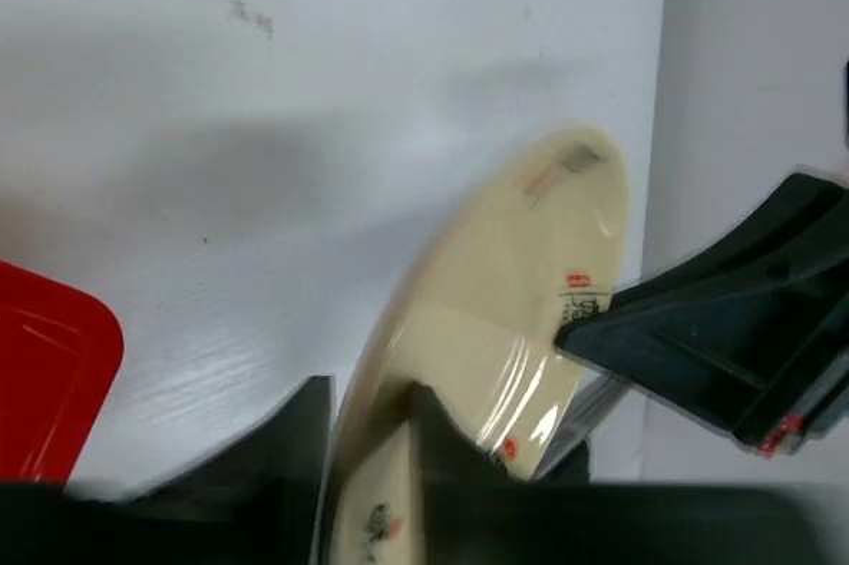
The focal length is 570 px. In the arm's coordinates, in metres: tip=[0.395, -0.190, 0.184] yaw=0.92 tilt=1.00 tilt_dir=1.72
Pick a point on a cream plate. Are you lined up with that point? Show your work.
Cream plate: pixel (525, 260)
Where the gripper would land if lowered vertically: (114, 306)
Error right in the image ≈ 0.054 m
Error up in the image ≈ 0.033 m
Image right, in the arm's axes = (cos(yaw), sin(yaw)) = (cos(0.92), sin(0.92)) = (0.606, 0.796)
Image up, in the arm's axes = (-sin(yaw), cos(yaw)) = (-0.796, 0.606)
Move = error right × image right + error up × image up = 0.054 × (0.606, 0.796) + 0.033 × (-0.796, 0.606) = (0.006, 0.063) m
New position = tip + move = (0.395, -0.190) + (0.006, 0.063) = (0.401, -0.127) m
Distance to move = √(0.006² + 0.063²) = 0.063 m
Lined up (within 0.02 m)? 0.063 ≥ 0.02, so no
